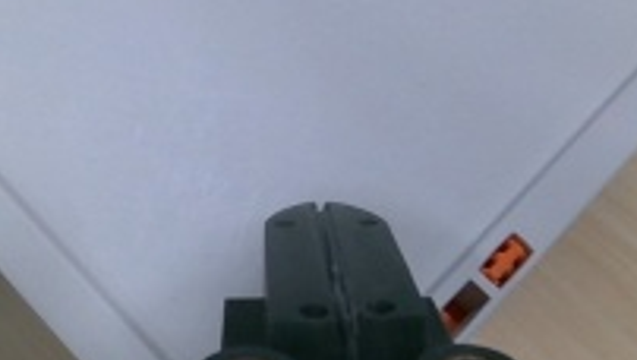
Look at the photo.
Q: I need to know if pixel (320, 228) is closer than 0.14 meters to the camera. (Y/N)
A: Y
Q: Tell me whether pixel (39, 200) is closer to the camera than pixel (562, 33). (Y/N)
A: Y
Q: Ranking pixel (266, 146) and pixel (206, 295) by distance from the camera, which comes out farther?
A: pixel (266, 146)
Q: What distance separates pixel (562, 33) from pixel (140, 175)? Report lengths in m.
A: 0.091
Q: Please compute the straight-line distance between pixel (206, 295) and pixel (266, 146). Report lengths in m.
A: 0.042
Q: How far is pixel (140, 175) from where the picture was taken? Report lengths in m.
A: 0.124
